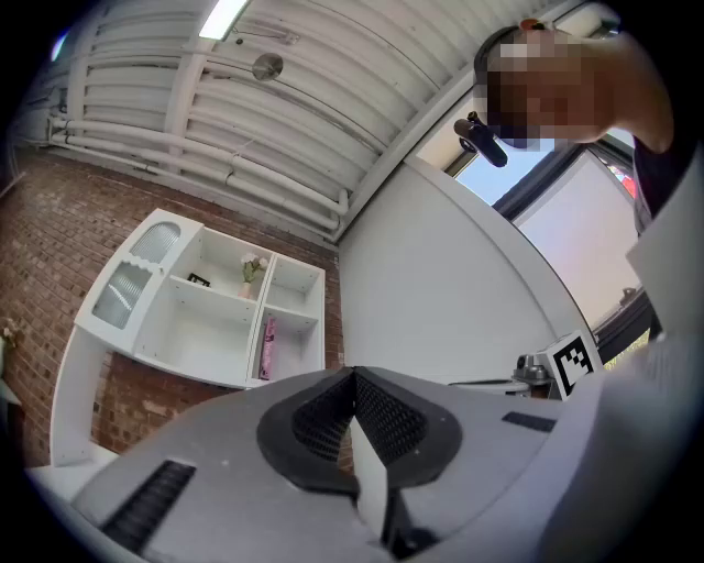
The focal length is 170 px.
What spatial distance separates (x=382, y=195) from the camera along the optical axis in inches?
55.23

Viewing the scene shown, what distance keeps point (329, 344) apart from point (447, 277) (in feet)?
2.77

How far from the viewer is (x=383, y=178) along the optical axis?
133.4cm

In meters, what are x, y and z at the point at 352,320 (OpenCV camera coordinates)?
(-0.004, 0.289, 1.174)

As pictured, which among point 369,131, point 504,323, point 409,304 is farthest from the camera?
point 369,131

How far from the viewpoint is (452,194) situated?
744 millimetres

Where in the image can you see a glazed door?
(136,279)

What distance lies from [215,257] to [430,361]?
1243 millimetres

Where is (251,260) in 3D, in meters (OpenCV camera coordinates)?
(-0.517, -0.105, 0.764)

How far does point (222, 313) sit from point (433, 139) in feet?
6.06

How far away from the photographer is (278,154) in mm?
1204

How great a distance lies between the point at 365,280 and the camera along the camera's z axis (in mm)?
1202

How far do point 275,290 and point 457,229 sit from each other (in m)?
1.09

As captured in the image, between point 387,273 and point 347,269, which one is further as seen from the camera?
point 347,269

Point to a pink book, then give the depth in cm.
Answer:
(267, 348), 56.8 cm

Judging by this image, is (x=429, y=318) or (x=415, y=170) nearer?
(x=429, y=318)

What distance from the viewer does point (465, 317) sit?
0.56 metres

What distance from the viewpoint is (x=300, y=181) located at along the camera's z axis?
141.2 centimetres

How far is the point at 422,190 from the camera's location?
973 millimetres
